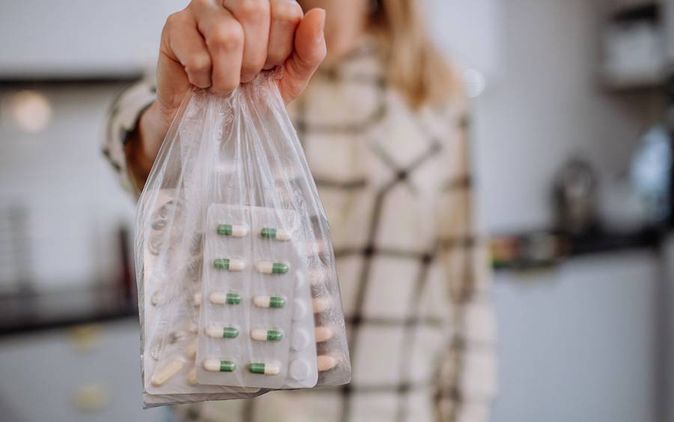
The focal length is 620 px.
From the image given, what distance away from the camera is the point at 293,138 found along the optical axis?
0.38m

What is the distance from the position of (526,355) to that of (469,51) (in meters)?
1.03

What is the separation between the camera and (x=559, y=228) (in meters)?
2.52

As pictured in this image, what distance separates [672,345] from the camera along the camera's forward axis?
2107 mm

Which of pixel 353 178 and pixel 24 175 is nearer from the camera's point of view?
pixel 353 178

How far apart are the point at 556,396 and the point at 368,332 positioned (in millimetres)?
1392

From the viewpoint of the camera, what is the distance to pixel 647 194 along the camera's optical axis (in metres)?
2.33

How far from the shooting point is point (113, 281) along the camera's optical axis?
1987 millimetres

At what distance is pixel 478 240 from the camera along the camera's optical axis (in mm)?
985

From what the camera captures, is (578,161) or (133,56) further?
(578,161)

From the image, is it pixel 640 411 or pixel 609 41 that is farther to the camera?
pixel 609 41

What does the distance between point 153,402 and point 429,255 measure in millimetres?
673

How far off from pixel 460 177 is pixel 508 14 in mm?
1730

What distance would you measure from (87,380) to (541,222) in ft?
6.12

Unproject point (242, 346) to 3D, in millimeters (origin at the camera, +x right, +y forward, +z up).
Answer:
(-52, 342, -75)

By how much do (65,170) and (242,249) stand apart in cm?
186

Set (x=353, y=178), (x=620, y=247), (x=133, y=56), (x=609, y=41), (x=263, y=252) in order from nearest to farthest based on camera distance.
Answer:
(x=263, y=252), (x=353, y=178), (x=133, y=56), (x=620, y=247), (x=609, y=41)

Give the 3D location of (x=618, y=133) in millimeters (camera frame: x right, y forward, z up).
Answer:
(1240, 2725, 339)

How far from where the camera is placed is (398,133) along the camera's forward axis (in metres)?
0.95

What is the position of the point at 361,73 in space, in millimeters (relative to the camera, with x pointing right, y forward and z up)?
(38, 964, 214)

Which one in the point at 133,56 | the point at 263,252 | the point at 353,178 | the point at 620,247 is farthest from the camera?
the point at 620,247

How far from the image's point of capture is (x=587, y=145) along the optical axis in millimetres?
2678

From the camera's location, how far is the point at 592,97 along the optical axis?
2.68 metres
